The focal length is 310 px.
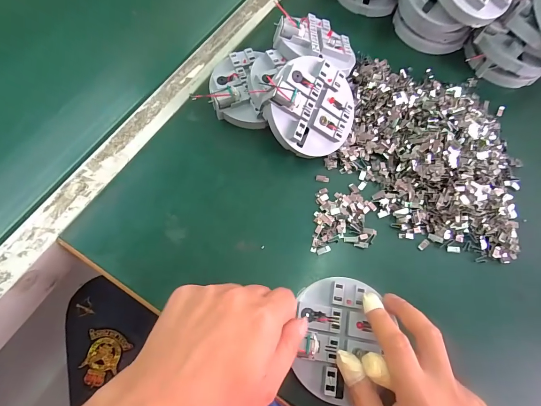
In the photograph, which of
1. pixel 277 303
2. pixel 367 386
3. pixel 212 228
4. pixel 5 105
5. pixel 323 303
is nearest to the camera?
pixel 277 303

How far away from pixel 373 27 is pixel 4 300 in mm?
553

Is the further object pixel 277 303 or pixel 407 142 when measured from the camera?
pixel 407 142

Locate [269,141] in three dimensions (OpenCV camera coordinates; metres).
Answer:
(-0.001, -0.071, 0.363)

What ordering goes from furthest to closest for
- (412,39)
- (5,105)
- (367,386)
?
(5,105) → (412,39) → (367,386)

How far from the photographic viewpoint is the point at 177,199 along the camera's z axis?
336mm

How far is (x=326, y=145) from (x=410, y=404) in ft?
0.787

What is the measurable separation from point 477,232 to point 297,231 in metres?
0.191

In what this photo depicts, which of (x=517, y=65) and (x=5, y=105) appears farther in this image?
(x=5, y=105)

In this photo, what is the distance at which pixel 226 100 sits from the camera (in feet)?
1.165

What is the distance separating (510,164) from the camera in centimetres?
37.4

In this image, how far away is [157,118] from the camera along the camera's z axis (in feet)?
1.225

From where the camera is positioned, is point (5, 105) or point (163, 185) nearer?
point (163, 185)

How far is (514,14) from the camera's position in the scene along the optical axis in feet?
1.222

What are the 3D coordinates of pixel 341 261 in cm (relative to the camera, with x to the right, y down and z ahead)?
(7.2, 6.0, 32.0)

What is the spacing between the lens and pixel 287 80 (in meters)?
0.314

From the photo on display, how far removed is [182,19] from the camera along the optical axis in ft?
2.373

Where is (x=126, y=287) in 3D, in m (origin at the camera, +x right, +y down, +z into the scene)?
(-0.139, 0.081, 0.302)

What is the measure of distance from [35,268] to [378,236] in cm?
34.7

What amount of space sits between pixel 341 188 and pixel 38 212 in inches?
12.53

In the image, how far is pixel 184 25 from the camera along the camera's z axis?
0.730 meters

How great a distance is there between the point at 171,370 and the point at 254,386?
0.159ft

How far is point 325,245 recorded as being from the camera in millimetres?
323
